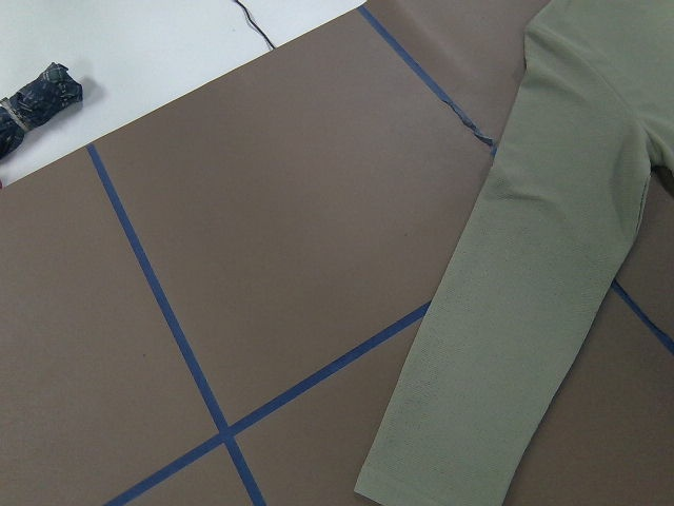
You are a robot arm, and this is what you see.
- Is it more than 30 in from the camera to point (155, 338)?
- no
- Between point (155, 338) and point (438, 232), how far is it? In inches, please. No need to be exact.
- About 12 in, straight-line.
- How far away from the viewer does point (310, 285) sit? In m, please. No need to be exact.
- Its depth is about 0.52 m.
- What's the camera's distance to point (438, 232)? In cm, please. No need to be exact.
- I'd estimate 53 cm.
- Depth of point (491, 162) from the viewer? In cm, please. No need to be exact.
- Looks like 56 cm.
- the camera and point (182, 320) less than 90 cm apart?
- yes
